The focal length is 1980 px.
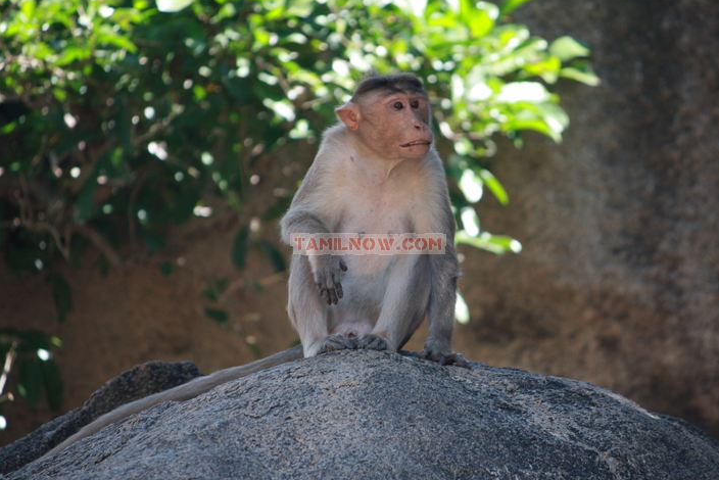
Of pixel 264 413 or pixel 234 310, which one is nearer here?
pixel 264 413

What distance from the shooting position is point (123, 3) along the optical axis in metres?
12.6

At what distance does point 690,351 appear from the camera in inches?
610

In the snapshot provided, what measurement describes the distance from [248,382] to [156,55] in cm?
556

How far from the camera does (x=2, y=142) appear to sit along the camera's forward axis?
1492cm

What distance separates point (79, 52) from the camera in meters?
12.2

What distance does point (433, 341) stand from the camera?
29.9 ft

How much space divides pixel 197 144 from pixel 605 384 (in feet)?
12.9

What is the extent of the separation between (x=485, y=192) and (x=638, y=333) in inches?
69.7

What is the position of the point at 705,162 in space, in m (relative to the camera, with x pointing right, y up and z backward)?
(2.76, 0.62, -15.76)

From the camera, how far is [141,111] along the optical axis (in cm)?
1379

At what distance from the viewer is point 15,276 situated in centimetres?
1676

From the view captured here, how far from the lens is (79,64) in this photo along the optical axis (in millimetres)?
12931

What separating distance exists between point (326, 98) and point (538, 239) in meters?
3.19

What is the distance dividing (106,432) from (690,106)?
8713 mm

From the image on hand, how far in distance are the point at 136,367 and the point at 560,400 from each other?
2787 millimetres

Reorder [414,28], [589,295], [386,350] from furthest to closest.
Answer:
[589,295]
[414,28]
[386,350]

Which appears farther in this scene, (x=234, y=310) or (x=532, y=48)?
(x=234, y=310)

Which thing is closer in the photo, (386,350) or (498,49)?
(386,350)

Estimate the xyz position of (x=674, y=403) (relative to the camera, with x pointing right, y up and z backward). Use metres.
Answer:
(2.50, -1.30, -15.65)

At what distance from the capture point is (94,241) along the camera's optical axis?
50.0 feet

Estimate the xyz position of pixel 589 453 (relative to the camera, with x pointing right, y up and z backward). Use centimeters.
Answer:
(87, -81, -746)

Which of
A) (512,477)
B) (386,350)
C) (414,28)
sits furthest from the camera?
(414,28)
